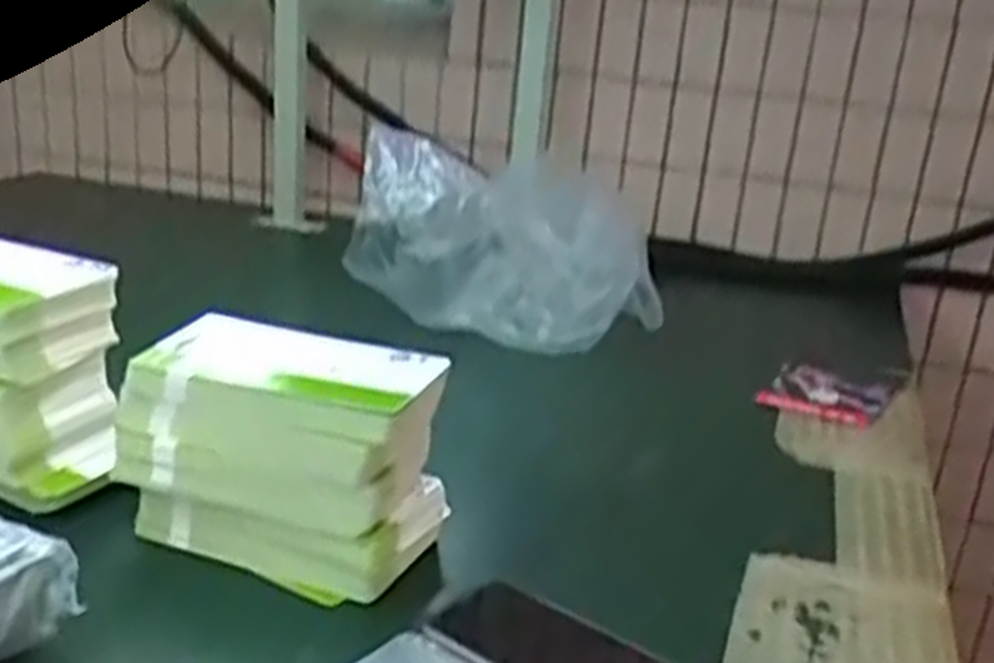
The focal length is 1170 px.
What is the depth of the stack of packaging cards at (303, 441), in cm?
74.0
